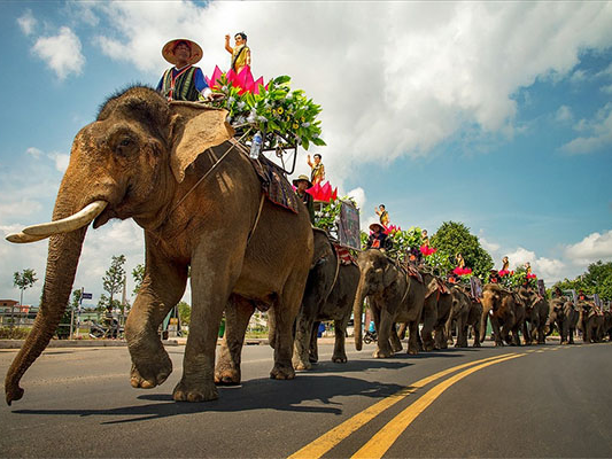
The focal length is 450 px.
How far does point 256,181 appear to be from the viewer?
4.93 metres

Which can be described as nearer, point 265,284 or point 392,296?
point 265,284

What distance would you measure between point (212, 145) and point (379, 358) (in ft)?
25.1

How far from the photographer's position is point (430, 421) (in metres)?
3.49

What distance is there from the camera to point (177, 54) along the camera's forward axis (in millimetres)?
5263

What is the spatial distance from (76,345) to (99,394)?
1314 cm

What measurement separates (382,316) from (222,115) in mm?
8005

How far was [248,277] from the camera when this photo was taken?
5.04 metres

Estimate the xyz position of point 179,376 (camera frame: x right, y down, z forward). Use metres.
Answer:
(-1.86, 2.18, 6.55)

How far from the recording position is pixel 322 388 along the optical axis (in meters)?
4.85

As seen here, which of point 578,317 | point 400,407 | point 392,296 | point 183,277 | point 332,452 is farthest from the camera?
point 578,317

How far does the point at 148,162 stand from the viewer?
12.3ft

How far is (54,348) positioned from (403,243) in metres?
11.9

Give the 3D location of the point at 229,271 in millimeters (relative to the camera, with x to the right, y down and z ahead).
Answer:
(-703, 382, 4055)

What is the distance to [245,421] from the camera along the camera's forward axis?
310 centimetres

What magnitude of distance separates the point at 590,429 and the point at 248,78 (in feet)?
15.1

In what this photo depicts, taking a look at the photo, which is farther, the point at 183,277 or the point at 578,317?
the point at 578,317

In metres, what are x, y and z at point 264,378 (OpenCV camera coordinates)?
(-0.53, 1.91, 5.72)

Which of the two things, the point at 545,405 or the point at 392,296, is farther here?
the point at 392,296

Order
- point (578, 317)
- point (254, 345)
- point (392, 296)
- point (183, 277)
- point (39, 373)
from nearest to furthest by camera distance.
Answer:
point (183, 277)
point (39, 373)
point (392, 296)
point (254, 345)
point (578, 317)

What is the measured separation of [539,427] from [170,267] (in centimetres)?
358

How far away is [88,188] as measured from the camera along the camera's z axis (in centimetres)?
343

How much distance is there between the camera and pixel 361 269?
34.1 ft
